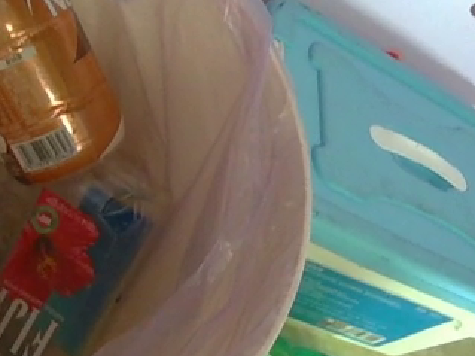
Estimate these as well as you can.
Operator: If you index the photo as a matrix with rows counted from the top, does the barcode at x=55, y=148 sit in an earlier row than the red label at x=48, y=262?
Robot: Yes
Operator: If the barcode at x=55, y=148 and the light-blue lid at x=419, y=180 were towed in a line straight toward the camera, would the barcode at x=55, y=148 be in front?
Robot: Yes
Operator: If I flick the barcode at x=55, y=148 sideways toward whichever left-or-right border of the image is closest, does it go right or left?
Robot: Left
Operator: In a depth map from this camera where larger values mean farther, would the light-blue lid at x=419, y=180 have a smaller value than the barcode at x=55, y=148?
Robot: No
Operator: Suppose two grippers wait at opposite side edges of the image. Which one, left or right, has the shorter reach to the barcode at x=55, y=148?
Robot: Left
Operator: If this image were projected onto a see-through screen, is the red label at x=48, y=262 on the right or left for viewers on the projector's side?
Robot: Left
